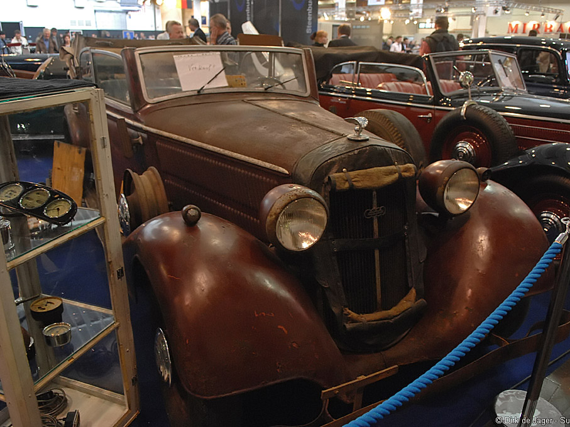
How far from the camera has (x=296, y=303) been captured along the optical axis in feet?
5.99

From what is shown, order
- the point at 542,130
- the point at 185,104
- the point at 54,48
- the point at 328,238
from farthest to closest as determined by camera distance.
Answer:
the point at 54,48
the point at 542,130
the point at 185,104
the point at 328,238

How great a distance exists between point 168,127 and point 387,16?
52.3 feet

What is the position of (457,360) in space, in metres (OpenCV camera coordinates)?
(0.62, 0.52, 1.71)

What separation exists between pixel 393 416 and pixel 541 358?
0.71 metres

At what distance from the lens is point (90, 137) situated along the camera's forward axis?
1.83 m

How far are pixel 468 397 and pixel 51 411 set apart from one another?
193cm

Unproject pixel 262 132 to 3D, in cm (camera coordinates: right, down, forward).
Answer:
(-12, -44, 257)

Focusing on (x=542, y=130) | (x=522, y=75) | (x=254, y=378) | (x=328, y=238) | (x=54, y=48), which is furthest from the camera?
(x=54, y=48)

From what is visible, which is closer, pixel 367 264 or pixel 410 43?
pixel 367 264

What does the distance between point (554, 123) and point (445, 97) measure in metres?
1.13

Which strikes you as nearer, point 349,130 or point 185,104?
point 349,130

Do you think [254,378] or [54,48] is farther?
[54,48]

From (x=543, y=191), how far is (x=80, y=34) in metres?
4.81

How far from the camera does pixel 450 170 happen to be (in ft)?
7.27

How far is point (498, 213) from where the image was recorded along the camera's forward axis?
2.36 m

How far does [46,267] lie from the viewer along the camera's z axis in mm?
2610

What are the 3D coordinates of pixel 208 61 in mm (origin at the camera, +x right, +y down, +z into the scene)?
(-519, -1036, 3285)

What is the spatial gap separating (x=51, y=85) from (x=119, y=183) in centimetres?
213

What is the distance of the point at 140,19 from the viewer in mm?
15299

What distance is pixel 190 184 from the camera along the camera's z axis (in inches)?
112

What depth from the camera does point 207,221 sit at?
6.71 feet

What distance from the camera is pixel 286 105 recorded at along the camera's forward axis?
320cm
